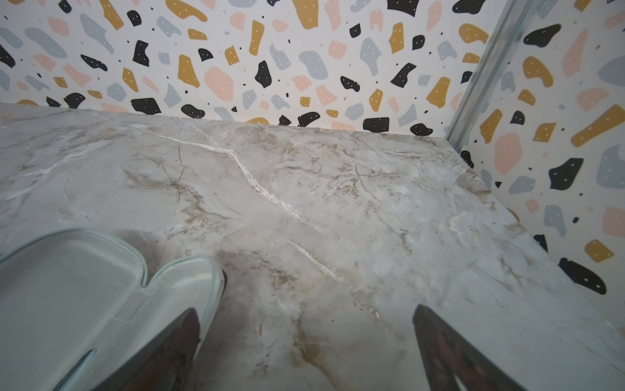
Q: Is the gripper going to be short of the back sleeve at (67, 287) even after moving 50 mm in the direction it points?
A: Yes
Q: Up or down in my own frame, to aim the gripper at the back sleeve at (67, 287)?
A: Down
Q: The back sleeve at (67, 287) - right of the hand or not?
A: No
